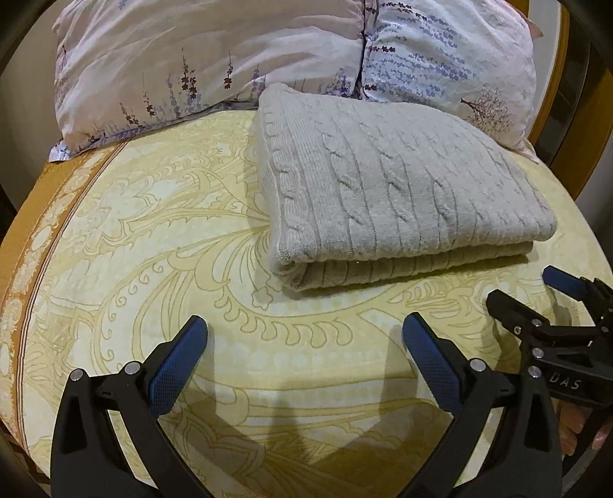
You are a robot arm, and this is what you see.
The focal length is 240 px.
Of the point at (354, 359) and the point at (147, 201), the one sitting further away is the point at (147, 201).
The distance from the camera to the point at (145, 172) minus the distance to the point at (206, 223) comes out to 0.05 m.
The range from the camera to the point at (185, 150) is 0.21 m.
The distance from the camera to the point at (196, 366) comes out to 0.10 m.
